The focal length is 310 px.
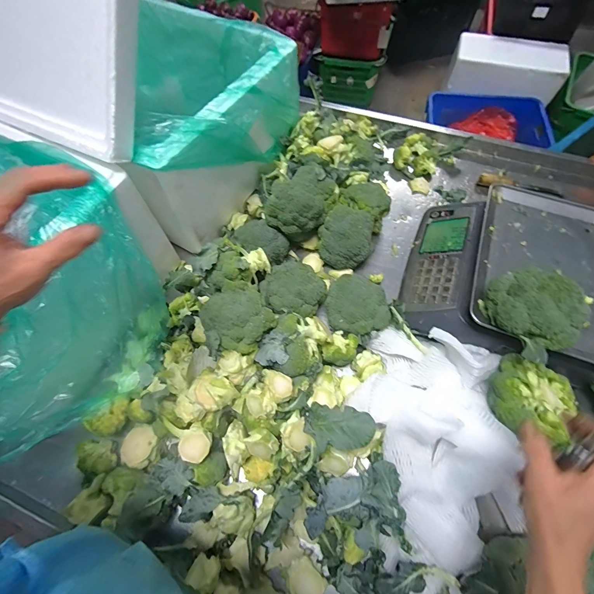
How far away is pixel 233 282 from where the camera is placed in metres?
0.55

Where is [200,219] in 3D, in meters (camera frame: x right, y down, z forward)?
(-0.195, -0.158, 0.623)

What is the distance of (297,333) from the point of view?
50.0 cm

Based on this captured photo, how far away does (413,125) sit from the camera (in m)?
0.82

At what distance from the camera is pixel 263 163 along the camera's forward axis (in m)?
0.69

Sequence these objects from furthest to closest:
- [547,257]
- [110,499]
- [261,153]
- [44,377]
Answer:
[261,153] > [547,257] > [110,499] > [44,377]

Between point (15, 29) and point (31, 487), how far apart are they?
1027mm

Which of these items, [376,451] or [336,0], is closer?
[376,451]

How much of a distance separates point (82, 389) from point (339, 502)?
1.427ft

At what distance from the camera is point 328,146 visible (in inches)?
27.02

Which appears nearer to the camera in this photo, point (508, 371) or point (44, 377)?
point (44, 377)

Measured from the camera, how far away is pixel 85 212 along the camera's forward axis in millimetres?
429

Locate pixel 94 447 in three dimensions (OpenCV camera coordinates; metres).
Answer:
(-0.323, 0.240, 0.488)

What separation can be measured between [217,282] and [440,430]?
42.0 cm

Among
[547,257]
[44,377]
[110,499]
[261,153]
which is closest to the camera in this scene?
[44,377]

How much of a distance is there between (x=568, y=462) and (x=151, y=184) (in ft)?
2.09

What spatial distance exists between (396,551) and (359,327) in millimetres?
341

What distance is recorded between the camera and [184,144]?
1.584 ft

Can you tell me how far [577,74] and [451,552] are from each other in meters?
2.40

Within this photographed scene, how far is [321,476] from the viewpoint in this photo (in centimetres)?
46.4

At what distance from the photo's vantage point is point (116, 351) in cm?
55.1

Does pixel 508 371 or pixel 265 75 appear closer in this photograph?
pixel 508 371

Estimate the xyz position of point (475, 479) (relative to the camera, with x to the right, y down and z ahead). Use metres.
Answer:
(0.261, 0.268, 0.449)
